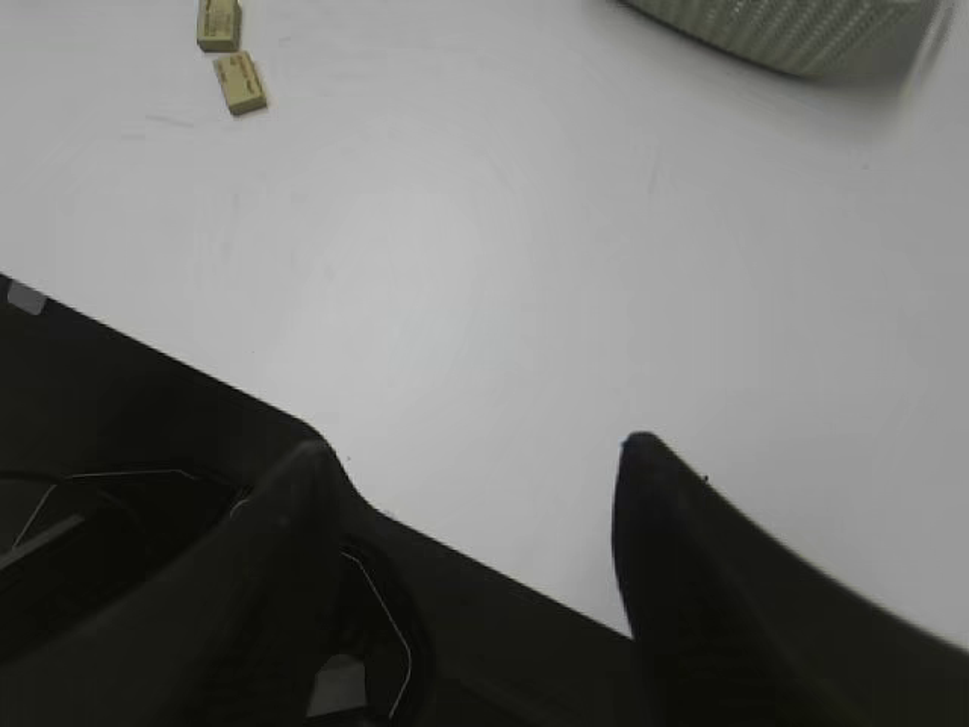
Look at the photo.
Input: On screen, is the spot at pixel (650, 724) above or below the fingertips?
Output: The spot at pixel (650, 724) appears below the fingertips in the image.
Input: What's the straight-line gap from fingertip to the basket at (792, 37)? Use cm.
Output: That's about 37.7 centimeters.
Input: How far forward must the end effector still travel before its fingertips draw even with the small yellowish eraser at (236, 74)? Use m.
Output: The small yellowish eraser at (236, 74) is 0.356 meters ahead.
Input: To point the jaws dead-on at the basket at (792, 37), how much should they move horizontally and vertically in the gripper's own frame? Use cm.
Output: The in-plane displacement from the gripper axis to the basket at (792, 37) amounts to 17.5 centimeters to the right and 5.3 centimeters up.
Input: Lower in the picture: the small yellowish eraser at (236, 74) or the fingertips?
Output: In the picture, the fingertips appear lower than the small yellowish eraser at (236, 74).
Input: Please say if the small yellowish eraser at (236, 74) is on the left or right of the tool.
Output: Looks like left.
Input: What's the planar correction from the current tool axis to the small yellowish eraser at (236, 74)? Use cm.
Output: To center the small yellowish eraser at (236, 74) on the tool axis, the gripper moves 13.3 centimeters to the left and 3.2 centimeters up.
